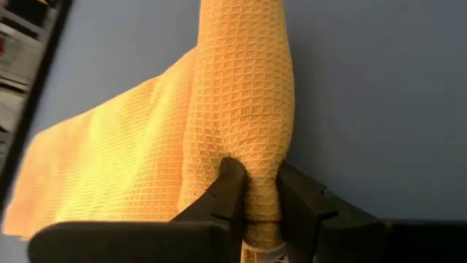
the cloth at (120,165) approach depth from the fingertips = 6.0 centimeters
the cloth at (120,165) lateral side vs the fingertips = Left
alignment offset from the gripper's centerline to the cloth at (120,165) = Left by 9.6 centimeters, down by 2.6 centimeters
